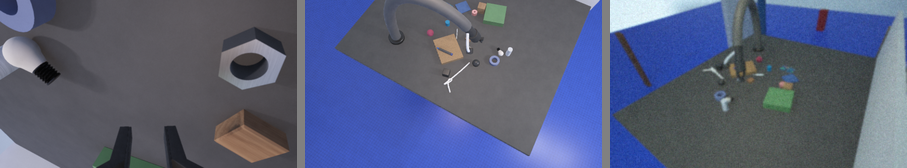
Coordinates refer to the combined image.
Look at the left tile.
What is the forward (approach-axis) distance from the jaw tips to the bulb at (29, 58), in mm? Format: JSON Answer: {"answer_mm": 61}
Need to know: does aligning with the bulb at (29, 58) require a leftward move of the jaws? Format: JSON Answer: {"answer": true}
